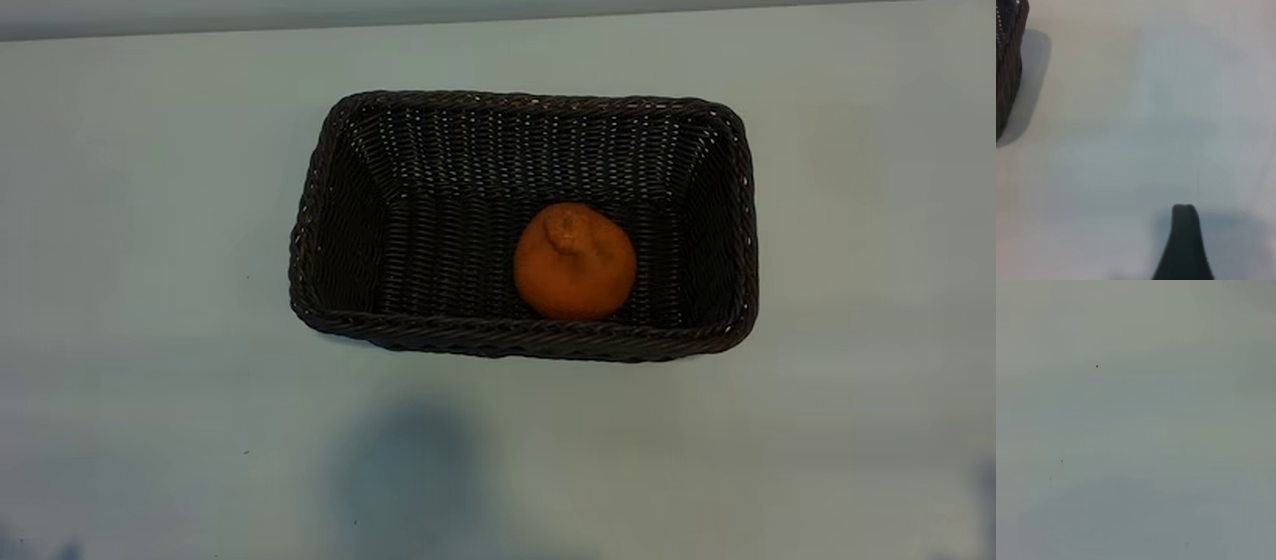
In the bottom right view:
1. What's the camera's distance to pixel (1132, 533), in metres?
0.322 m.
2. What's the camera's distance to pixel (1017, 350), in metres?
0.380 m.
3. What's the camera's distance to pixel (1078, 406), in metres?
0.360 m.
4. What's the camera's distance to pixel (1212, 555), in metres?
0.316 m.
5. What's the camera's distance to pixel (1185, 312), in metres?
0.395 m.
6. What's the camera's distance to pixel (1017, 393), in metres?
0.364 m.
